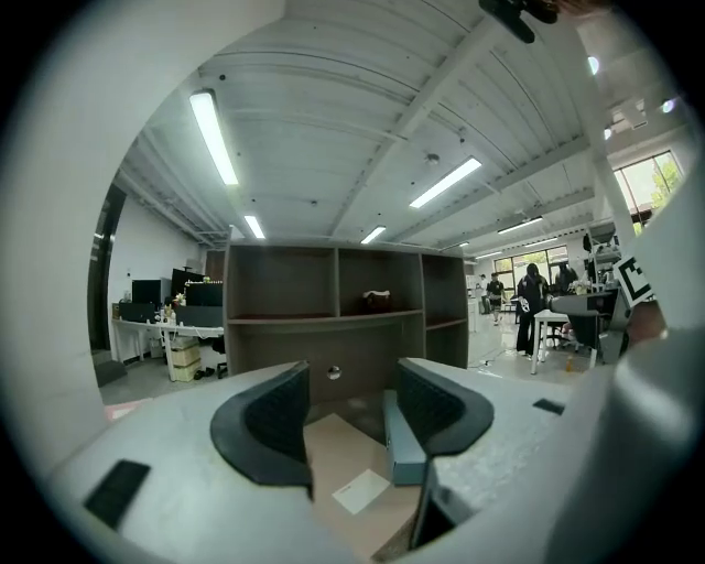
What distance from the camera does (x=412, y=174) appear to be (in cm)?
228.2

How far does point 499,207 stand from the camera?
2833 mm

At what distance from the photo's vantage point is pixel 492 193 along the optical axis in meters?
2.29

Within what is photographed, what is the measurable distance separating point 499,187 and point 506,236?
225.0 centimetres

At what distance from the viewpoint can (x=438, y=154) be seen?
1820 millimetres

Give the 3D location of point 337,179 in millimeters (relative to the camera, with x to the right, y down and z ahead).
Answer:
(-265, -1586, 2380)

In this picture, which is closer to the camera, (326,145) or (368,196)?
(326,145)

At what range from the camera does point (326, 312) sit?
0.59m

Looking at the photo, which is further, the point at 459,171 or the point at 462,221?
the point at 462,221

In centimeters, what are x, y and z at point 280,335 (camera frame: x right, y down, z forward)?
(-25.6, 19.4, 53.3)

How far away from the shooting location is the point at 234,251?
43.2 centimetres

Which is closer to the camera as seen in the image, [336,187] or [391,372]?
[391,372]

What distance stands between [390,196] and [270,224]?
9.174 ft

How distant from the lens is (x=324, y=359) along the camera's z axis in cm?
57.3

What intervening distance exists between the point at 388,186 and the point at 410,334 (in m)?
2.70

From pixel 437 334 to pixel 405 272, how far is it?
35.8cm

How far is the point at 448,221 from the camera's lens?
368.9cm
